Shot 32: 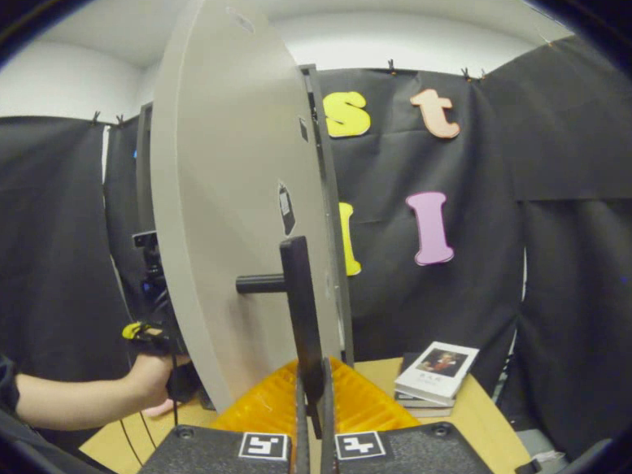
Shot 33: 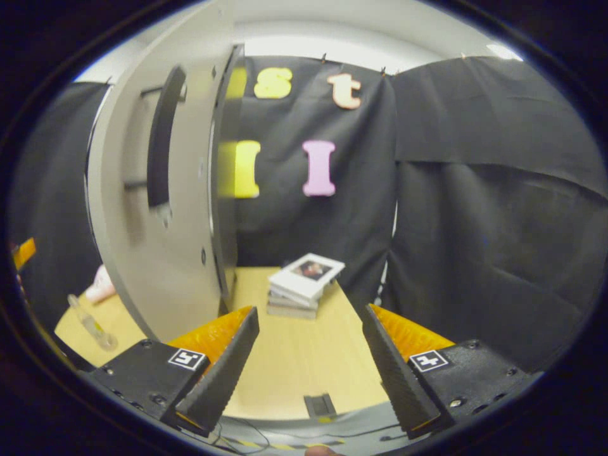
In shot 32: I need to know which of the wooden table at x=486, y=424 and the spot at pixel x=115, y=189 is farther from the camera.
the spot at pixel x=115, y=189
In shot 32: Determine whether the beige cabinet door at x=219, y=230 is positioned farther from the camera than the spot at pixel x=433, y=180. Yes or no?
no
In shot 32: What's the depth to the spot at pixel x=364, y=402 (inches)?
3.5 inches
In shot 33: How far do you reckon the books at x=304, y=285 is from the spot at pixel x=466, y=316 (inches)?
26.2 inches
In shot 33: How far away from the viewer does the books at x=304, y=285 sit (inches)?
21.5 inches
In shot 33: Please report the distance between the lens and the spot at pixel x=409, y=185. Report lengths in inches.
30.9 inches
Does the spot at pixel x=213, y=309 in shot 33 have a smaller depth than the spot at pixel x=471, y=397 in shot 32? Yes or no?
yes
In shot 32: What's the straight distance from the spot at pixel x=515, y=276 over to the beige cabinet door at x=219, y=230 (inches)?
40.3 inches
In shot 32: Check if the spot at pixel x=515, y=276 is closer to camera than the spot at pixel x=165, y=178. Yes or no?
no
